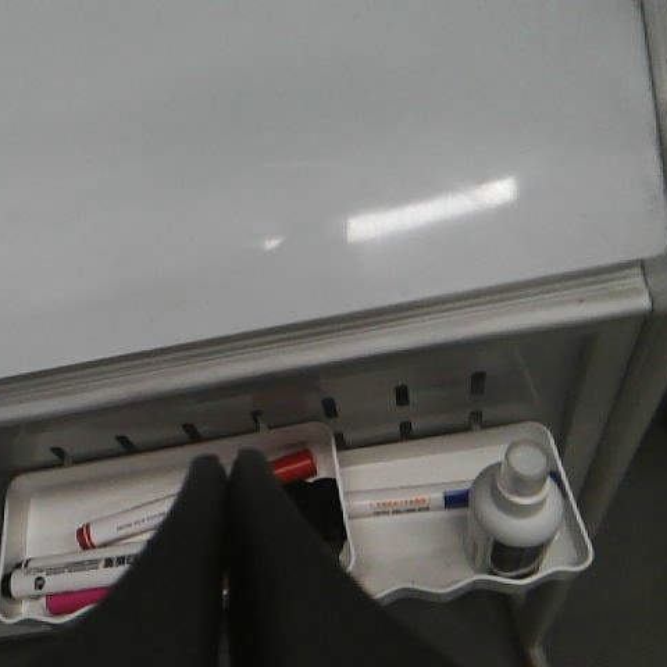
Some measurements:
### If the white spray bottle located at (513, 510) rolls and bumps the blue-tipped pen located at (403, 499), does the blue-tipped pen located at (403, 499) get pushed left or right as the camera sees it?
a. right b. left
b. left

### Suppose a detector swapped the horizontal pixel positions of the black marker located at (71, 570) and the white spray bottle located at (513, 510), with x growing rightward. Would the x-value it gives the black marker located at (71, 570) be too small or too large?
a. too small b. too large
b. too large

### In a photo editor, should I drag the black marker located at (71, 570) left or right to bring it horizontally closer to the blue-tipped pen located at (403, 499)?
a. right b. left
a. right

### Does the white spray bottle located at (513, 510) fail to be farther from the camera than the red-capped marker located at (189, 502)?
a. yes b. no
b. no

